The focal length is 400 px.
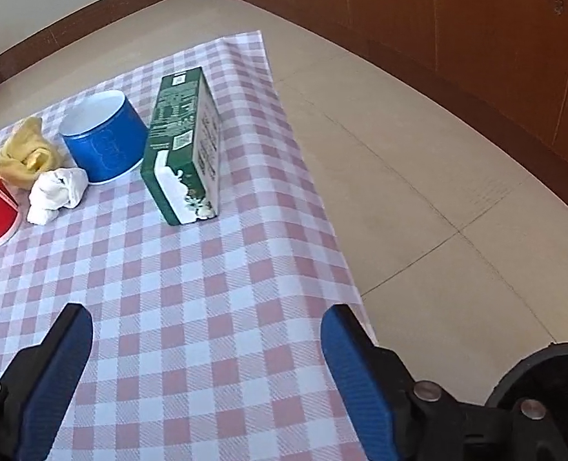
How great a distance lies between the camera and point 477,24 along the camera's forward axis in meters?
0.714

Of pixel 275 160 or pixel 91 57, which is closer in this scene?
pixel 275 160

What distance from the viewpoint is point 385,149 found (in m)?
0.948

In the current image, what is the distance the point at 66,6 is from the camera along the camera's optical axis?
1.958 meters

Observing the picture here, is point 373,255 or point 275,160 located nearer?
point 275,160

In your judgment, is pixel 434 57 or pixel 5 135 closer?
pixel 5 135

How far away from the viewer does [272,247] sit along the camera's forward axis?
24.5 centimetres

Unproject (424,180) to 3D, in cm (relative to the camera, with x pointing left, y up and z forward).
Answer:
(-32.5, 10.9, 86.5)

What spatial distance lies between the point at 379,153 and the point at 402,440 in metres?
0.931

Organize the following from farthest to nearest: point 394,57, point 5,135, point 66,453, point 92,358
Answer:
1. point 394,57
2. point 5,135
3. point 92,358
4. point 66,453

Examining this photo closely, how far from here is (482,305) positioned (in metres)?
0.656

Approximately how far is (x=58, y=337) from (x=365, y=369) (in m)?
0.075

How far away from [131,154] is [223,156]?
0.085 metres

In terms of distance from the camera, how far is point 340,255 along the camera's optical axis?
274 mm

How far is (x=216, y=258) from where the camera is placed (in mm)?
249

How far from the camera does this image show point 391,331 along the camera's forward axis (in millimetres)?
665

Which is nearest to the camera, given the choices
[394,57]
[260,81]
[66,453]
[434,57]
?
[66,453]

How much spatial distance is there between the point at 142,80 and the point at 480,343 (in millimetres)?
669

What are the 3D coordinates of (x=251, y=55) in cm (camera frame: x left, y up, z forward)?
(3.5, 21.9, 46.2)

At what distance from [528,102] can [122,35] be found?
2.091 metres

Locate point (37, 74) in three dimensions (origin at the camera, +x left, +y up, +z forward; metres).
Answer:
(1.461, 0.949, 1.919)

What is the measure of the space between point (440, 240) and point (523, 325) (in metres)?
0.245

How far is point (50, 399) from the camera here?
73 millimetres
